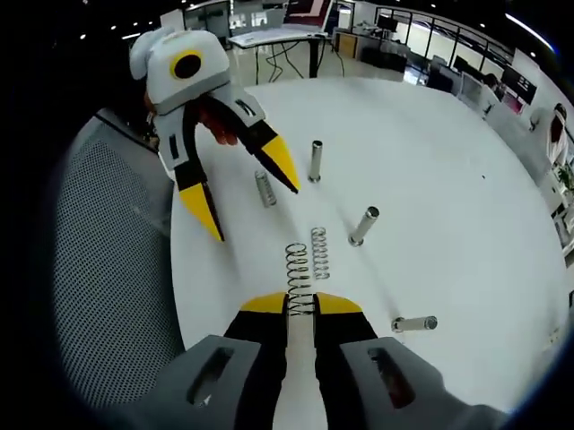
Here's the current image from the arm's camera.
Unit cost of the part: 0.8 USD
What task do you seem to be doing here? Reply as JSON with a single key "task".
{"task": "picking up and handling springs among metal pins on a table"}
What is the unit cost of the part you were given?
The unit cost of the part is 0.8 USD.
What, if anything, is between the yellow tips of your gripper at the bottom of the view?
A coiled metal spring is between the yellow tips.
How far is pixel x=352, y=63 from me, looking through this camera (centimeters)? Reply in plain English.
Its depth is about 324.0 centimeters.
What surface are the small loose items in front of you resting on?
They are resting on a white tabletop.
